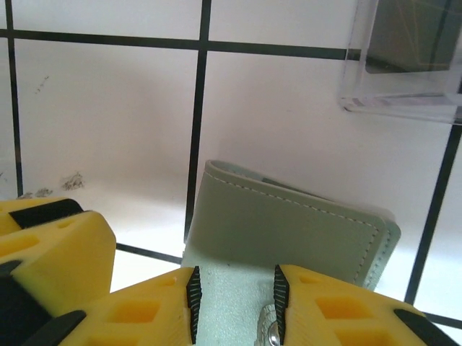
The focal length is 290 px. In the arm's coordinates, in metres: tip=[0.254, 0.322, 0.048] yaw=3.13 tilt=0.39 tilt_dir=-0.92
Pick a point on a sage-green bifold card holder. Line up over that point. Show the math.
Sage-green bifold card holder: at (253, 220)
Going straight down, the gripper lands at: (250, 252)
Gap right in the picture ≈ 0.001 m
Gap up in the picture ≈ 0.014 m
Picture right, in the arm's axes = (cos(yaw), sin(yaw)) = (cos(3.13), sin(3.13)) = (-1.000, 0.012)
Picture up, in the arm's axes = (-sin(yaw), cos(yaw)) = (-0.012, -1.000)
Move = gap right * picture right + gap up * picture up = 0.001 * (-1.000, 0.012) + 0.014 * (-0.012, -1.000) = (-0.001, -0.014) m
Goal = tip + move = (0.254, 0.322) + (-0.001, -0.014) = (0.253, 0.308) m
Length of the move = sqrt((-0.001)^2 + (-0.014)^2) = 0.014 m
Lined up before moving (within 0.02 m)? 0.014 < 0.02, so yes
